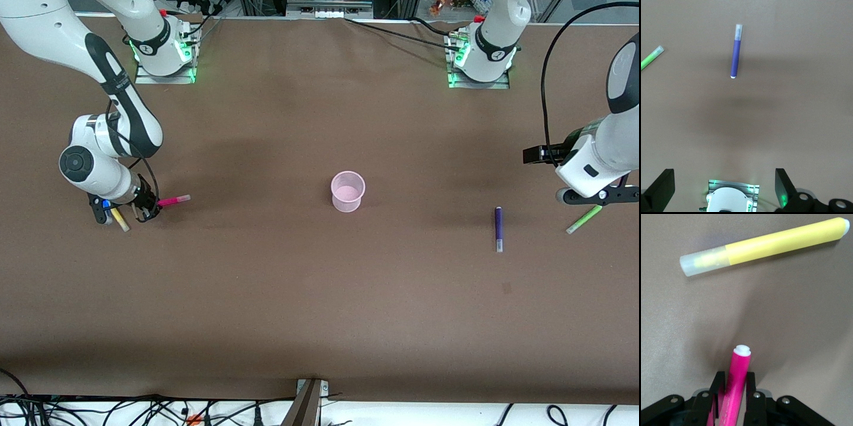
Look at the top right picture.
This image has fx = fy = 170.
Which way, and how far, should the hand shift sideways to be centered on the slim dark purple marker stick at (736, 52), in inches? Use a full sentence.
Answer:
The arm's lateral step to align the jaws with the slim dark purple marker stick at (736, 52) is 0.4 in to the right.
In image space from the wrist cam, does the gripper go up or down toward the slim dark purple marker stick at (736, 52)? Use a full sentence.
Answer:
In the wrist camera image, pointing straight at the slim dark purple marker stick at (736, 52) requires the gripper to move up.
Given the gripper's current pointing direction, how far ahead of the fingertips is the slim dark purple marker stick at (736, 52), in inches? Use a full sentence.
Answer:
Ignoring sideways offset, the slim dark purple marker stick at (736, 52) is ahead of the fingertips along the approach axis by 11.0 in.
